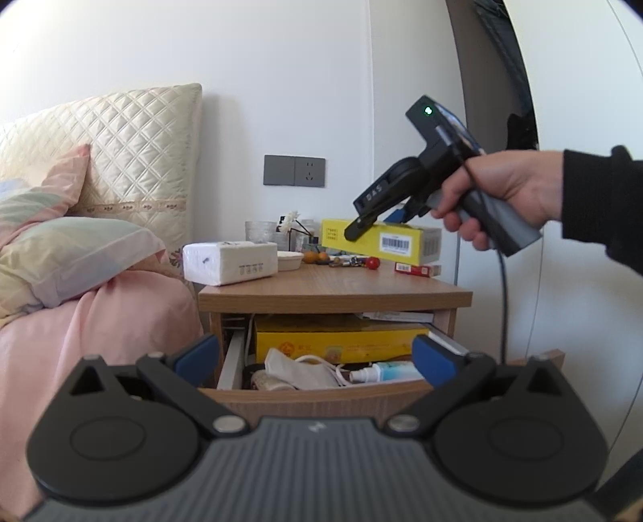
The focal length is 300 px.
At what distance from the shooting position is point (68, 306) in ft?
0.904

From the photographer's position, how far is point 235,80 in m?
0.724

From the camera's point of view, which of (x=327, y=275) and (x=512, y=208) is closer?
(x=512, y=208)

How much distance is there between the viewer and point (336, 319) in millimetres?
462

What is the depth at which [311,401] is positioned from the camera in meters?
0.186

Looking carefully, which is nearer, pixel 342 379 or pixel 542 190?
pixel 542 190

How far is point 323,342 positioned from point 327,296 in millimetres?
72

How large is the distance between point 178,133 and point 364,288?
0.576 m

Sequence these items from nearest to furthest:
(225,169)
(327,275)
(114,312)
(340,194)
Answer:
(114,312), (327,275), (225,169), (340,194)

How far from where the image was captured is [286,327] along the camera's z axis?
1.346 feet

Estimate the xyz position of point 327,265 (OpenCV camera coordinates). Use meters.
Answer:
(0.020, -0.003, 0.689)

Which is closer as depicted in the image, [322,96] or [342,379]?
[342,379]

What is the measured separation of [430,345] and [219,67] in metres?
0.932

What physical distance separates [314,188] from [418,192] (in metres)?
0.553

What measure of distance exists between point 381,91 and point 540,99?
482mm

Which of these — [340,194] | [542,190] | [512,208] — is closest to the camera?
[542,190]

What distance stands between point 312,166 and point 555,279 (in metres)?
0.709

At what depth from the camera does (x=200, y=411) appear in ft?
0.208

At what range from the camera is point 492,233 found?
0.241m

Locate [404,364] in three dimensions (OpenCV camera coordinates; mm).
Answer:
(124, 142, 404)

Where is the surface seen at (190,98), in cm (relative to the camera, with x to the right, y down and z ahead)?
(-33.3, -43.8, 63.0)

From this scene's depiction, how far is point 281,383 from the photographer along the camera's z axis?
336mm

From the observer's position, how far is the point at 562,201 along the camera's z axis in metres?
0.172
